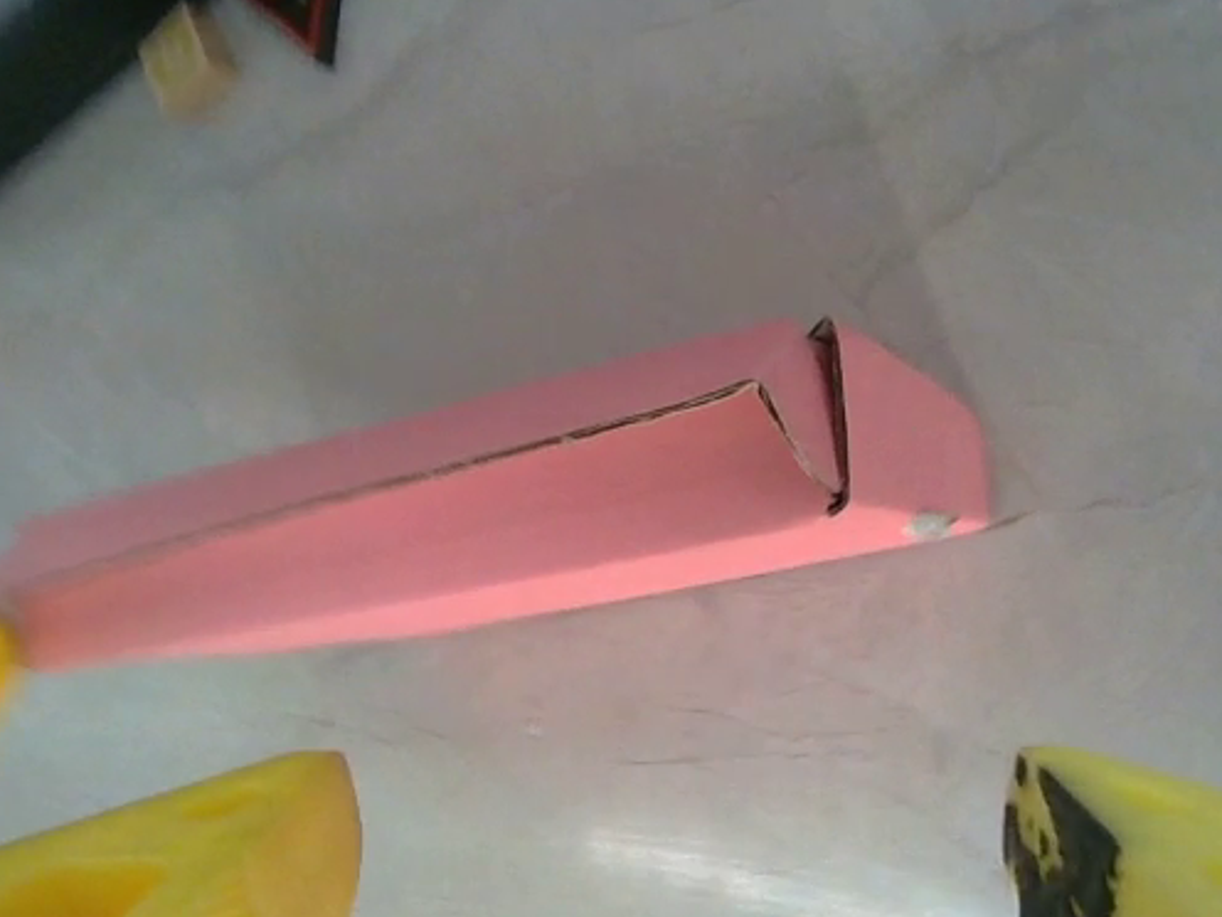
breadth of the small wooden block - 3.4 cm
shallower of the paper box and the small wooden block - the paper box
